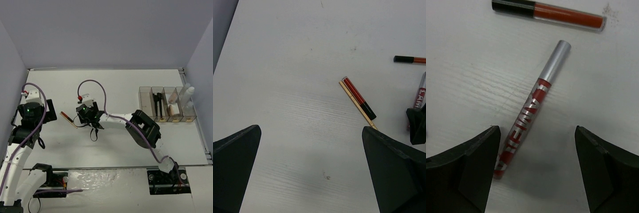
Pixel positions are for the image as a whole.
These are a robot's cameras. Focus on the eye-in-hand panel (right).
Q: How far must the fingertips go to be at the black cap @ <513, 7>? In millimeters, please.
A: 110 mm
